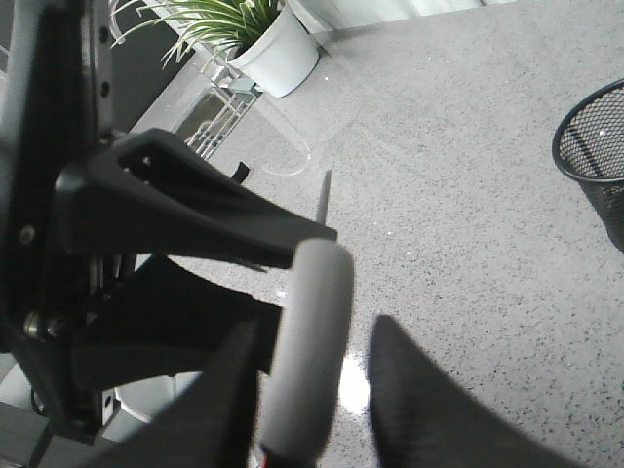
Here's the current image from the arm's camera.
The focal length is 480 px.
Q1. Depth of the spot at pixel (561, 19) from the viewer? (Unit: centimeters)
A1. Depth: 56.4cm.

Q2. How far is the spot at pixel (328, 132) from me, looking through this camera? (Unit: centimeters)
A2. Its depth is about 81.3cm.

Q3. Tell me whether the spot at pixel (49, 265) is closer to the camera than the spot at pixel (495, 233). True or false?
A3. true

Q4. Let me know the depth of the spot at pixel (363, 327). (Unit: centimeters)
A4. Maybe 48.4cm.

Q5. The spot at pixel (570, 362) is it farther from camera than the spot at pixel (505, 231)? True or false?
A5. false

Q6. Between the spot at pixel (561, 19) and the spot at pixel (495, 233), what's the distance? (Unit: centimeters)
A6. About 30.3cm.

